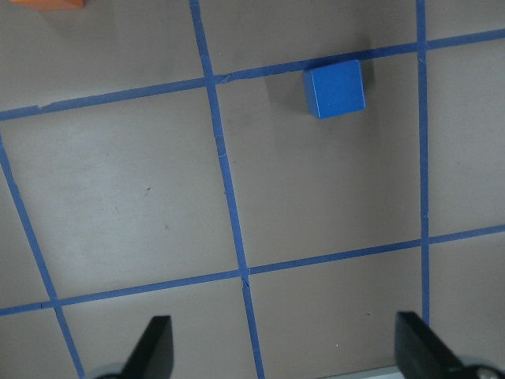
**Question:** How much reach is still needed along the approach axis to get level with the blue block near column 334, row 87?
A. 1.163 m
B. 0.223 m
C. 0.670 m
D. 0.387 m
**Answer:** B

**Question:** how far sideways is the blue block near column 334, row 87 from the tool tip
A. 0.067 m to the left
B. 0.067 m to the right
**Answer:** B

